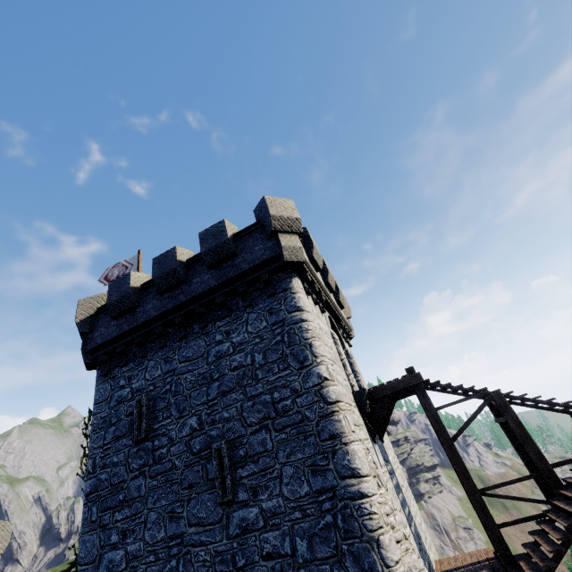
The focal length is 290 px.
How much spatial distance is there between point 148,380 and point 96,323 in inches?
173

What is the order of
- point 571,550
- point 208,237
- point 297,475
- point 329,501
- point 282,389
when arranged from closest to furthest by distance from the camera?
point 329,501 < point 297,475 < point 282,389 < point 208,237 < point 571,550

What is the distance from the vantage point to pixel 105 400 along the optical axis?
455 inches

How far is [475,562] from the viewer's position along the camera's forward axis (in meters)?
9.91

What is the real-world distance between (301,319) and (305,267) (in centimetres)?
233

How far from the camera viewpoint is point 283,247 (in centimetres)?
1059

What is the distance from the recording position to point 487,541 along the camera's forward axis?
224 feet

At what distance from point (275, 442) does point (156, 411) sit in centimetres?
484

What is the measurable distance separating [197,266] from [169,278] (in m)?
1.25

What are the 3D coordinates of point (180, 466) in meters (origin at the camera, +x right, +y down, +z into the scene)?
(-3.37, 5.76, 9.11)

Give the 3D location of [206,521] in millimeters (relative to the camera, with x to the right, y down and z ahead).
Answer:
(-2238, 6665, 8094)

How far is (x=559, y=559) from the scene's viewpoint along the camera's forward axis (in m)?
7.16

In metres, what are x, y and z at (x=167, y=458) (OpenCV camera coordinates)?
(-3.89, 5.68, 9.40)

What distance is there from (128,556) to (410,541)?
8.12 m

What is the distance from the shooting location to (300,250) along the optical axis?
428 inches

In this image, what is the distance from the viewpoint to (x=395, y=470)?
12.2 meters

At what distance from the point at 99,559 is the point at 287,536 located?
637 cm

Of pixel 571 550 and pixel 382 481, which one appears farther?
pixel 571 550

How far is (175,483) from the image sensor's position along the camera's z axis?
894 cm

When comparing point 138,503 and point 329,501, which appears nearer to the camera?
point 329,501

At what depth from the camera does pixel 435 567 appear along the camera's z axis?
1048 centimetres

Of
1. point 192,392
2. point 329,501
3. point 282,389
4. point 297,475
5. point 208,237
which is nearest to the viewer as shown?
point 329,501

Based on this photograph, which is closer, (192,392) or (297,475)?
(297,475)
